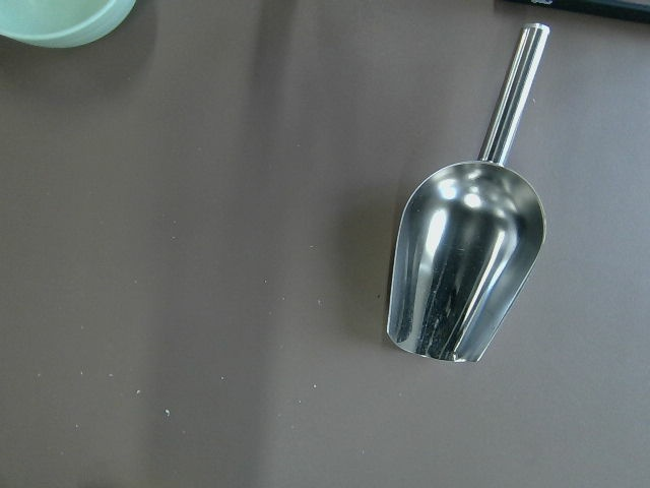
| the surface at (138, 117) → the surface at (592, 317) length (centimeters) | 37.8 |
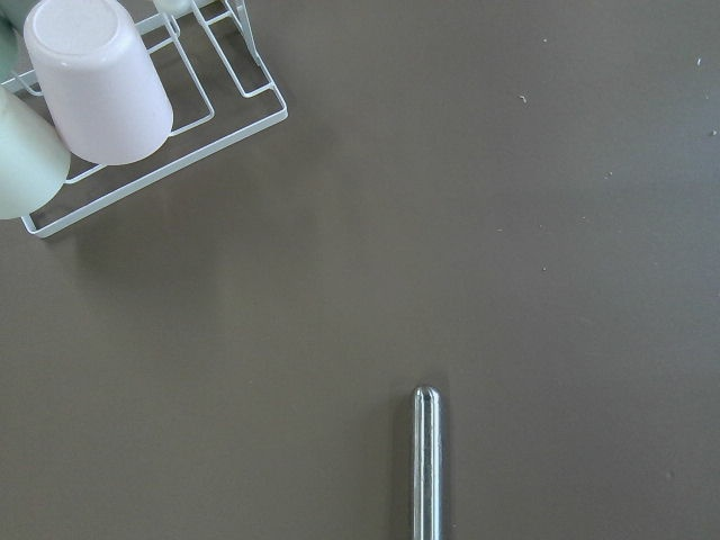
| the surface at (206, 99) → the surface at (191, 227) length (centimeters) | 10.9 |
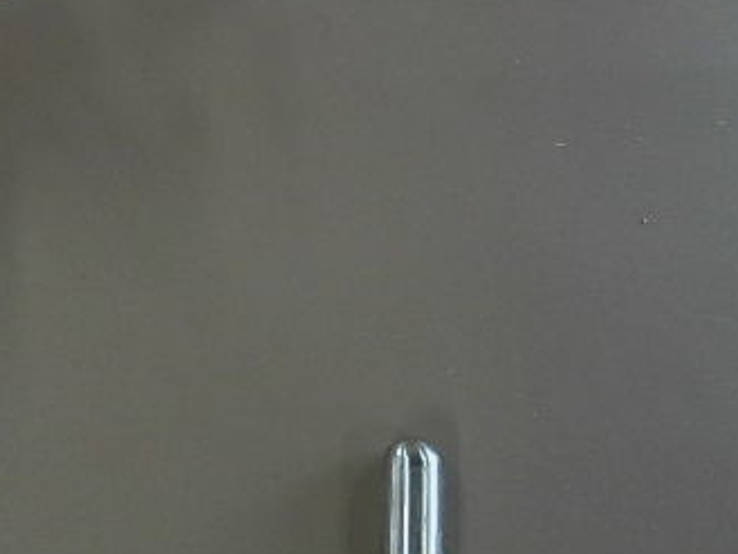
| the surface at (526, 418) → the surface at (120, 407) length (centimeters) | 16.7 |
